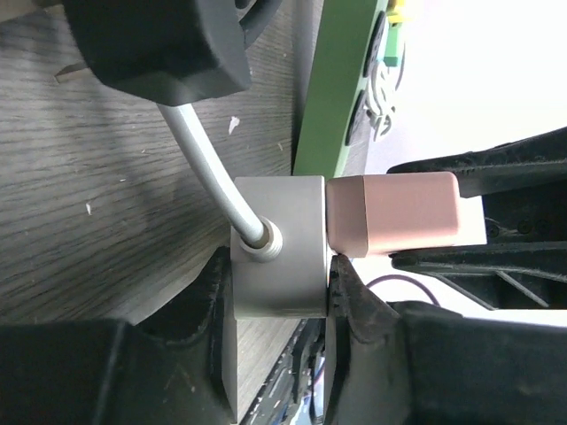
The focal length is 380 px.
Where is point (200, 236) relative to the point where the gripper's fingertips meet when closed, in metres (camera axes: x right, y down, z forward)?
(-0.032, -0.009, 0.007)

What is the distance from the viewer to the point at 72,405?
37 millimetres

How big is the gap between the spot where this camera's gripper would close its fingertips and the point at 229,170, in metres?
0.048

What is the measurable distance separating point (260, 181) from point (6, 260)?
0.072 metres

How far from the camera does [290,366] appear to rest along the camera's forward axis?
356 millimetres

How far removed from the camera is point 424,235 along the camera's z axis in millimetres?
126

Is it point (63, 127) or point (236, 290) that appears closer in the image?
point (63, 127)

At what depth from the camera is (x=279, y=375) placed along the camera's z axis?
331 mm

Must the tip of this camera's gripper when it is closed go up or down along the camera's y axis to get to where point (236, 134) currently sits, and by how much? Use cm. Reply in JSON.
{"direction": "up", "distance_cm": 5.4}

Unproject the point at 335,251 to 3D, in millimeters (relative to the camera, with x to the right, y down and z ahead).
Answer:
(18, 14, 133)

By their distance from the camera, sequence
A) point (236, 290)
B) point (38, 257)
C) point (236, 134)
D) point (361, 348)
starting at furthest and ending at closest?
point (236, 134) > point (236, 290) > point (38, 257) > point (361, 348)

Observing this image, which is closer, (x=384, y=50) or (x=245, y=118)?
(x=245, y=118)

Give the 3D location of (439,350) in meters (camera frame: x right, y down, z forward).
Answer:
(0.016, 0.014, 0.039)

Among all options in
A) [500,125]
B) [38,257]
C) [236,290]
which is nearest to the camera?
[38,257]

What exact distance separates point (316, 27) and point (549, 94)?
497 mm

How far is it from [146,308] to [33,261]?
50 mm

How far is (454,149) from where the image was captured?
2.096ft

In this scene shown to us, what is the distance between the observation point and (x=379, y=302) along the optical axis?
0.094 m

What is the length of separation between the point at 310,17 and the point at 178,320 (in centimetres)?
21.8

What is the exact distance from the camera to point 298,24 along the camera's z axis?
0.221 m

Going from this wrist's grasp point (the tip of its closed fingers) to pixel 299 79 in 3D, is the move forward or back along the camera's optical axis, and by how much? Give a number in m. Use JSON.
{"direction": "forward", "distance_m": 0.090}

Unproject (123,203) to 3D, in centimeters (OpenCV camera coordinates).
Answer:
(-4.6, -0.3, 11.0)

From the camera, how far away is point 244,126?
0.178 m

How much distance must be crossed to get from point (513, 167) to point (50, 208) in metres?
0.151

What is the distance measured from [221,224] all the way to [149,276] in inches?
2.00

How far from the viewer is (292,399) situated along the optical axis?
37.4 cm

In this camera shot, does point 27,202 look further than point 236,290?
No
